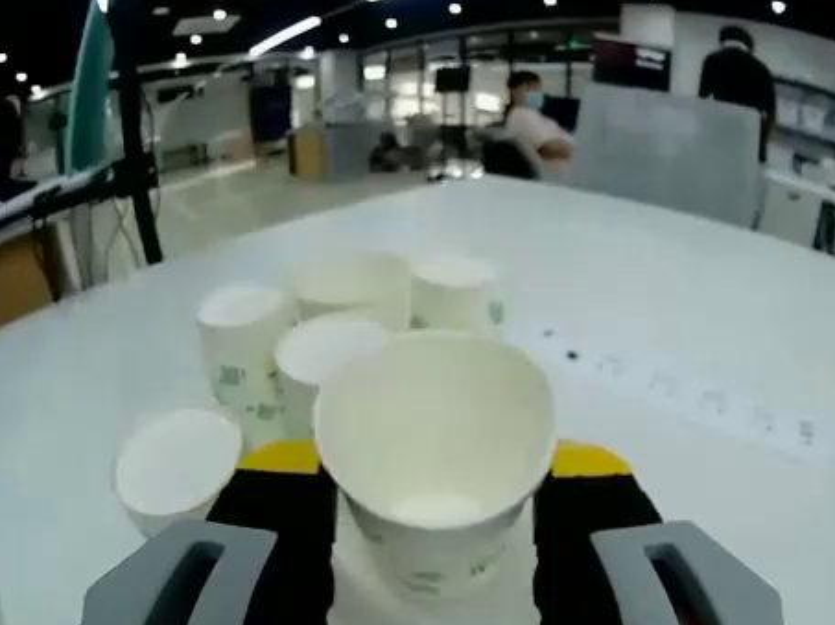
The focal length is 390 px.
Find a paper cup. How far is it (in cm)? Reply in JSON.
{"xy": [454, 288], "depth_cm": 20.7}
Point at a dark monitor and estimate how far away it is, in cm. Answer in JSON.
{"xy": [450, 78], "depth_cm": 426.1}
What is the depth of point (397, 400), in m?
0.114
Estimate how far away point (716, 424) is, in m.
0.190
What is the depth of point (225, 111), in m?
5.051
